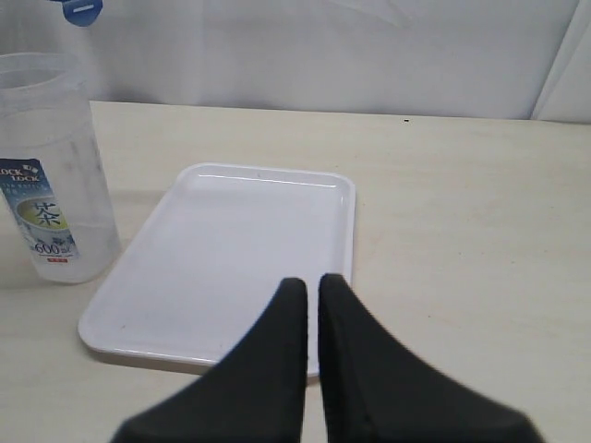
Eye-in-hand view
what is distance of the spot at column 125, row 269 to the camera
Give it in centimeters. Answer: 39.2
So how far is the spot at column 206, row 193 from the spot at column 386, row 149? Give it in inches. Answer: 10.0
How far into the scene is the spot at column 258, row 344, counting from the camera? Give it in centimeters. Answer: 8.1
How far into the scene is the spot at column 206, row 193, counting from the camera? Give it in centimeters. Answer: 50.2
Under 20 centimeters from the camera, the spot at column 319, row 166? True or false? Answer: False.
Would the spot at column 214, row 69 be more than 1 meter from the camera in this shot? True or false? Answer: False.
